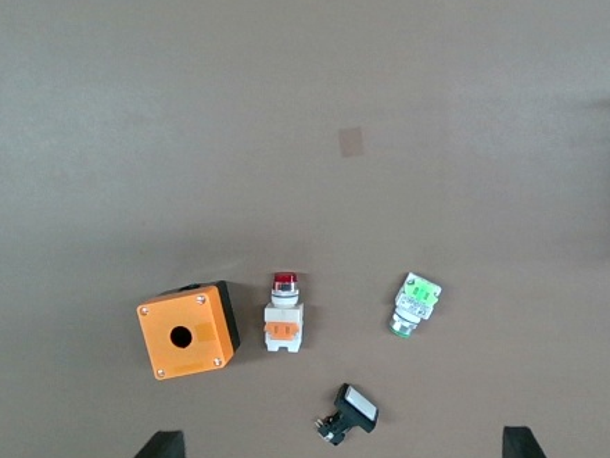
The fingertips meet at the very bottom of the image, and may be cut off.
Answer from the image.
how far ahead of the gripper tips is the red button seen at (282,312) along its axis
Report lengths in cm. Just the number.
38.8
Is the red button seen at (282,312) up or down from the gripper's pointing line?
down
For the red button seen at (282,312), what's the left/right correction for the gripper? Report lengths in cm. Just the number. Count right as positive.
-9.3
